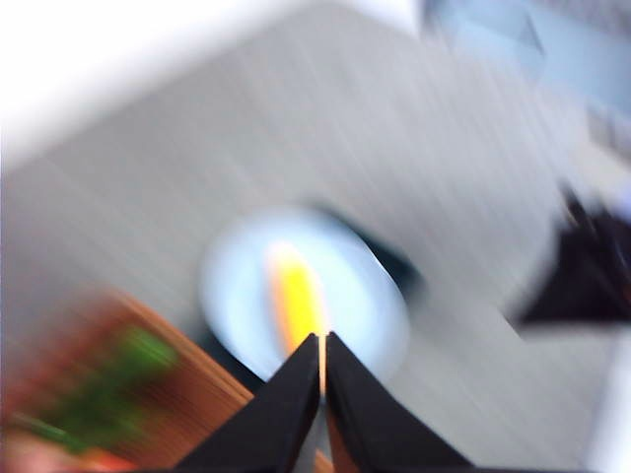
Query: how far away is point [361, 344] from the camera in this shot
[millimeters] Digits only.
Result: 501
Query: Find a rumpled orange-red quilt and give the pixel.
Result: Rumpled orange-red quilt not found
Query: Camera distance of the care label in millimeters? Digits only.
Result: Not in this picture
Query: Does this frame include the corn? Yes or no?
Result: Yes
